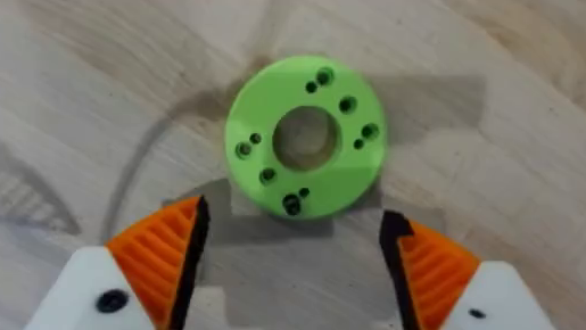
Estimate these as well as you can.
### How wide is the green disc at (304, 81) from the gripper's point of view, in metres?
about 0.09 metres

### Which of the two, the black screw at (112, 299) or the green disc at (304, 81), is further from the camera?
the green disc

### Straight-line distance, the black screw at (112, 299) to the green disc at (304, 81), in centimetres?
about 14 centimetres

